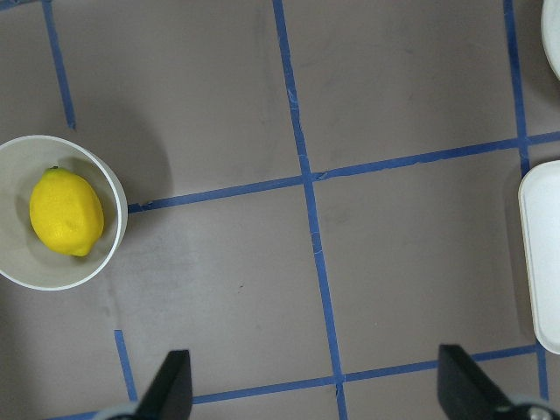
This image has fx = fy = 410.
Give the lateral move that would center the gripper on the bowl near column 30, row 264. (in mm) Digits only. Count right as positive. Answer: -271
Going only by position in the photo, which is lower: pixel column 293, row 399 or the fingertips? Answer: pixel column 293, row 399
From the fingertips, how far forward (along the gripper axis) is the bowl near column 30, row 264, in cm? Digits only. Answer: 25.4
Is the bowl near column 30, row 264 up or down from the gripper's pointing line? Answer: down
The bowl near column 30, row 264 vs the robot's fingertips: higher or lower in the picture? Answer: higher
